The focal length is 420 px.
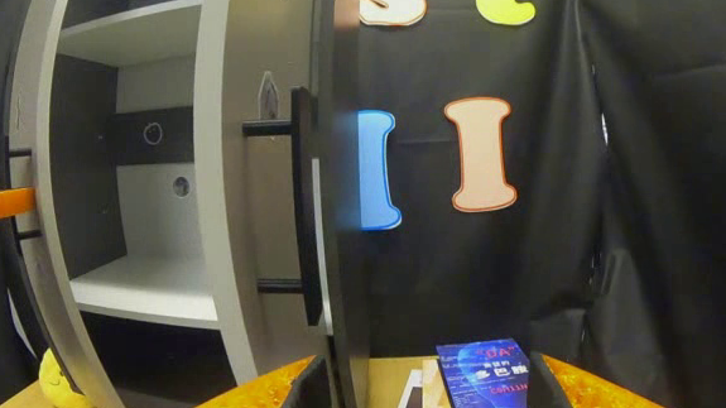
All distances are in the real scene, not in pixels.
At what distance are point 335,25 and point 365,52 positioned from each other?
494 millimetres

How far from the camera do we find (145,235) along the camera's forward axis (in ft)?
2.116

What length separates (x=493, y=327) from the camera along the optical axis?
0.817 m

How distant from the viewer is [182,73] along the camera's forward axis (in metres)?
0.603

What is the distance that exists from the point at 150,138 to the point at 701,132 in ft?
2.904

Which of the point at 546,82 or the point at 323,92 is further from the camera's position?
the point at 546,82

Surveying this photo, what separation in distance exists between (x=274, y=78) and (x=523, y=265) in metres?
0.741

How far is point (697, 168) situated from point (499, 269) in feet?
1.515

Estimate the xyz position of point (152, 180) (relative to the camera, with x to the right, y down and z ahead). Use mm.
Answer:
(-364, -43, 631)

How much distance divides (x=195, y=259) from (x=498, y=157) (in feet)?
2.025

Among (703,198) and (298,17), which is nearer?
(298,17)

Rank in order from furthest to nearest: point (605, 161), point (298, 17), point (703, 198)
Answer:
point (605, 161)
point (703, 198)
point (298, 17)

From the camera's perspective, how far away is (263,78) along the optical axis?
8.02 inches

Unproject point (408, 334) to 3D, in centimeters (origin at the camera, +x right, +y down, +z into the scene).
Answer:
(8.9, 31.4, 82.3)

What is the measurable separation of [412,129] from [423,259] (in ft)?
0.982

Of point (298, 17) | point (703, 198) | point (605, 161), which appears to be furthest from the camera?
point (605, 161)

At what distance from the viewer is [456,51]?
0.793 metres

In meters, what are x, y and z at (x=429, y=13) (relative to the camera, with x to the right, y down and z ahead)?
(0.132, -0.473, 0.794)

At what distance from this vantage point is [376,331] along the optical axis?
2.697ft

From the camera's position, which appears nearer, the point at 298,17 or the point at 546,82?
the point at 298,17

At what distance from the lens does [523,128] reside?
0.787 m

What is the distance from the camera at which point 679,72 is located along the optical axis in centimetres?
47.3

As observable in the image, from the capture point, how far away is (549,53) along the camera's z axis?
77.3cm
